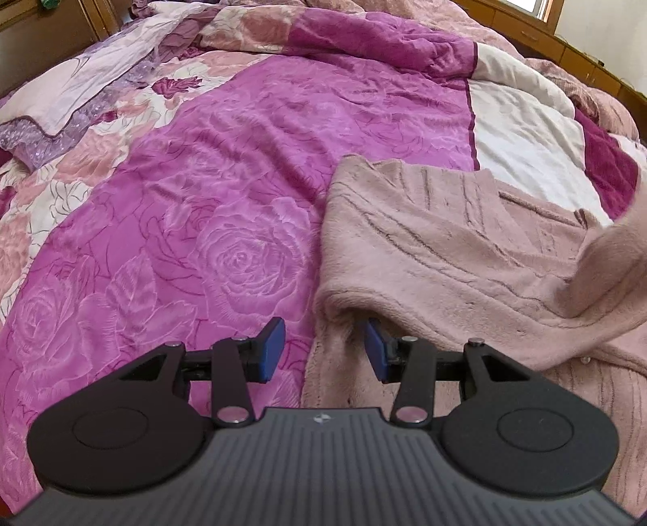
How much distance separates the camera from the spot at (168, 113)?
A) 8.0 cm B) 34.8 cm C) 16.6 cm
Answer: B
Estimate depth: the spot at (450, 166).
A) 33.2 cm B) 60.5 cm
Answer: A
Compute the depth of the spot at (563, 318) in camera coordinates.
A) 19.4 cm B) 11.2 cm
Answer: A
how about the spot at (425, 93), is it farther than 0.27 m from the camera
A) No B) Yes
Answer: B
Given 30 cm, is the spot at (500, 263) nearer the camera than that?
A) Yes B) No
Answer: A
